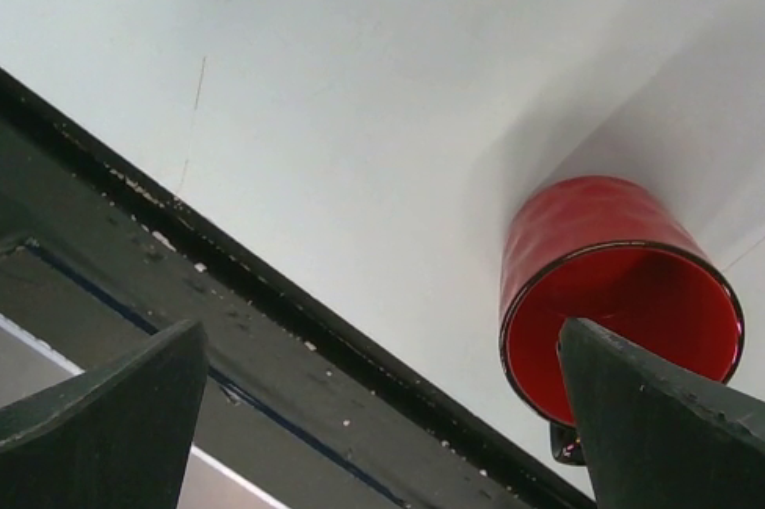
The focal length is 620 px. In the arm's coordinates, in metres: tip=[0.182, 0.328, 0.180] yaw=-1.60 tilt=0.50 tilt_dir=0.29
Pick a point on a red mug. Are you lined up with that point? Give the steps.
Red mug: at (572, 246)
Going straight down, the gripper lands at: (443, 160)
Offset right in the picture ≈ 0.054 m
Offset up in the picture ≈ -0.009 m
Picture right, in the arm's axes = (cos(yaw), sin(yaw)) = (cos(-1.60), sin(-1.60)) = (-0.029, -1.000)
Picture up, in the arm's axes = (-sin(yaw), cos(yaw)) = (1.000, -0.029)
Move = offset right * picture right + offset up * picture up = 0.054 * (-0.029, -1.000) + (-0.009) * (1.000, -0.029) = (-0.011, -0.054) m
Goal = tip + move = (0.182, 0.328) + (-0.011, -0.054) = (0.171, 0.274) m
Length of the move = sqrt((-0.011)^2 + (-0.054)^2) = 0.055 m
Lined up (within 0.02 m)? 0.055 >= 0.02, so no
